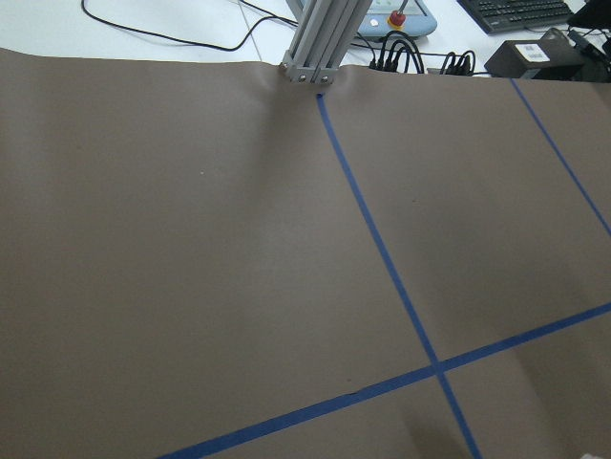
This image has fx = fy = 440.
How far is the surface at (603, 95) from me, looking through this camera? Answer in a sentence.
The surface at (603, 95) lies at roughly 593 millimetres from the camera.

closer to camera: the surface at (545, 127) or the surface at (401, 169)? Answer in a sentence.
In the depth comparison of the surface at (545, 127) and the surface at (401, 169), the closer one is the surface at (401, 169).

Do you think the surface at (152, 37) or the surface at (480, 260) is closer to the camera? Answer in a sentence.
Measured from the camera, the closer of the surface at (152, 37) and the surface at (480, 260) is the surface at (480, 260).

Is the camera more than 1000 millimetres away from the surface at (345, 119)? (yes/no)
No.

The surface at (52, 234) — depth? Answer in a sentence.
Relative to the camera, the surface at (52, 234) sits at a depth of 352 millimetres.

